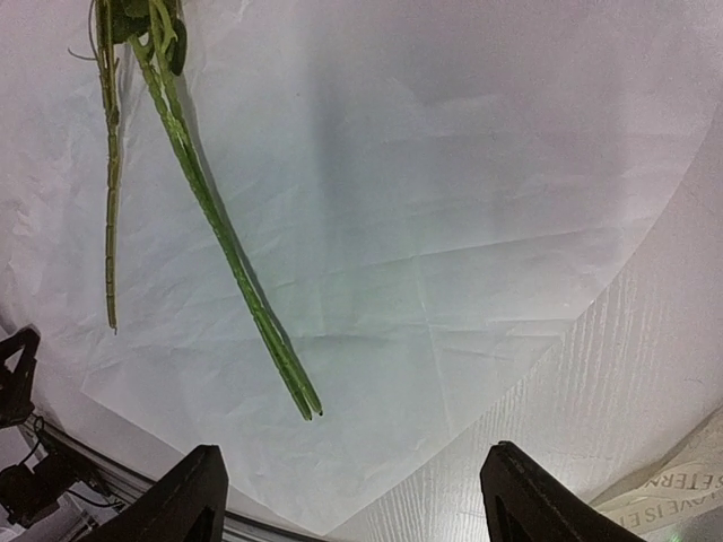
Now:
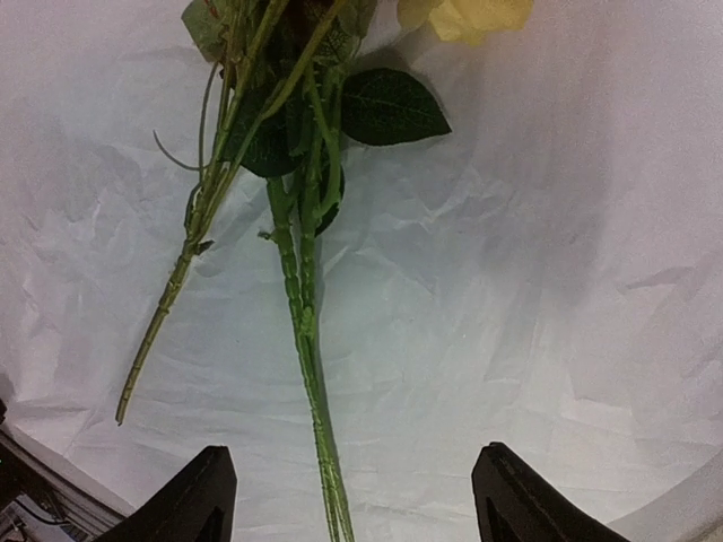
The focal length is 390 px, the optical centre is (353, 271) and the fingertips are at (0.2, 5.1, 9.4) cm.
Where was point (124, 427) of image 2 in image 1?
[120, 333]
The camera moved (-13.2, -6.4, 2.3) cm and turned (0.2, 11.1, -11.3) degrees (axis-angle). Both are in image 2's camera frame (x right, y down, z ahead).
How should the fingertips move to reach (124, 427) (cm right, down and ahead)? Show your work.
Same point in image 1: (120, 333)
Lens distortion: too large to triangulate
Depth ≈ 23.7 cm
Right of the camera ≈ -16.8 cm
Down from the camera ≈ 11.4 cm
Offset = (right, down, depth) - fingertips = (-16.8, 11.4, 23.7) - (0.2, 5.1, 9.4) = (-17.0, 6.3, 14.3) cm
Between the fingers? no
